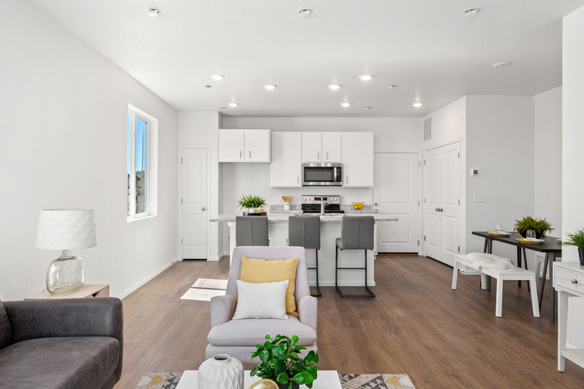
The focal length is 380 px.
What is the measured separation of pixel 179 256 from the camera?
21.8 ft

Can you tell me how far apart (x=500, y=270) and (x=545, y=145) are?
7.98 feet

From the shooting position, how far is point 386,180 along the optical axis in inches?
291

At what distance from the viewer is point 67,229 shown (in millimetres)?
2428

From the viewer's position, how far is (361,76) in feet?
15.5

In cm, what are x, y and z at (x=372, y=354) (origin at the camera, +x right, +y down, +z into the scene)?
(63, 125, 298)

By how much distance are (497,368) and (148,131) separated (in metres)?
5.17

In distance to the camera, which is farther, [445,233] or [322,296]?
[445,233]

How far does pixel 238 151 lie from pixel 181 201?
133 centimetres

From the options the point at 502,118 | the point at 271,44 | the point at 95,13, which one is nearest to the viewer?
the point at 95,13

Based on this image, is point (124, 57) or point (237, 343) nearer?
point (237, 343)

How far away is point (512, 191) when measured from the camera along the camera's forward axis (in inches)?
223

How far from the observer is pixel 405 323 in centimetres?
370

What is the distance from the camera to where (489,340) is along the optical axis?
329cm

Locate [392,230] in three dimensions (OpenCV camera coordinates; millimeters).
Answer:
(1941, 690, 7402)

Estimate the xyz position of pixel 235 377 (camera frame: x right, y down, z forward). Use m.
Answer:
(-0.23, 0.72, 1.49)

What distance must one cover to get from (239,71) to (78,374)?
359 centimetres

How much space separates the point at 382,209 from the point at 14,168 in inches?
237

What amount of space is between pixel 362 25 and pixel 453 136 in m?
3.48

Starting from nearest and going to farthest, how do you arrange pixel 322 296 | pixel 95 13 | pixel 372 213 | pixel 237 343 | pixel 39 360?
pixel 39 360 < pixel 237 343 < pixel 95 13 < pixel 322 296 < pixel 372 213

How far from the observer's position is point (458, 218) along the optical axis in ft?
19.4

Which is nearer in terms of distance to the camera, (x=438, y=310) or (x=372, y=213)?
(x=438, y=310)

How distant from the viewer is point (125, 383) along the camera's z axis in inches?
98.0
